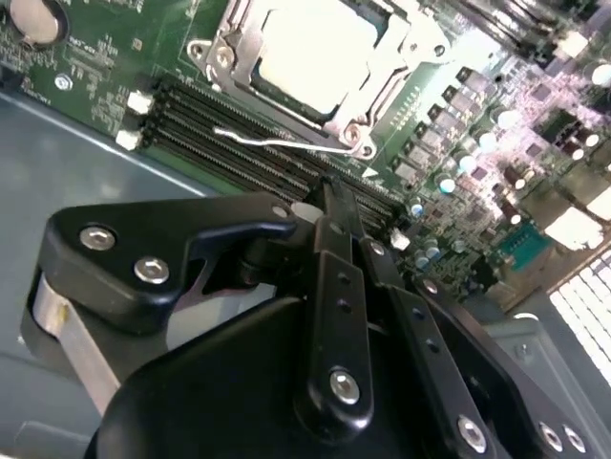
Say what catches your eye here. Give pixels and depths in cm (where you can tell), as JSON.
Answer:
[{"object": "cpu", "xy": [310, 43], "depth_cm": 16.2}, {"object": "thin wire lever", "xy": [277, 142]}]

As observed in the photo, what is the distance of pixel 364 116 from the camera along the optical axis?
0.184 m

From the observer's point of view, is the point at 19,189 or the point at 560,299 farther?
the point at 19,189

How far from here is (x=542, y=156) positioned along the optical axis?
7.65 inches

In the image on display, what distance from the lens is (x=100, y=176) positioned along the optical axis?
0.656 feet

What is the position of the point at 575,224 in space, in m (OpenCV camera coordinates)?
(0.131, -0.001, 0.182)

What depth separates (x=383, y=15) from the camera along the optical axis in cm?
15.7

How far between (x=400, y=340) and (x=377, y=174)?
130mm

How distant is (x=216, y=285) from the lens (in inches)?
4.28

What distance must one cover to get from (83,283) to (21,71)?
171 millimetres

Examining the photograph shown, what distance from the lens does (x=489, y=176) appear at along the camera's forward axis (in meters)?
0.202

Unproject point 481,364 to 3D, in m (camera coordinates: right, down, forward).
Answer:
(0.047, 0.036, 0.099)

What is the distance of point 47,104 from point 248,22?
0.114 meters

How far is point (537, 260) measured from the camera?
21.2 cm

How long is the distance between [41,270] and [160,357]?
3.2 cm

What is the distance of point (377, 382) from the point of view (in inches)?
3.12

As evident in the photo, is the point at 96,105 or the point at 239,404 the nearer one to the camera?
the point at 239,404
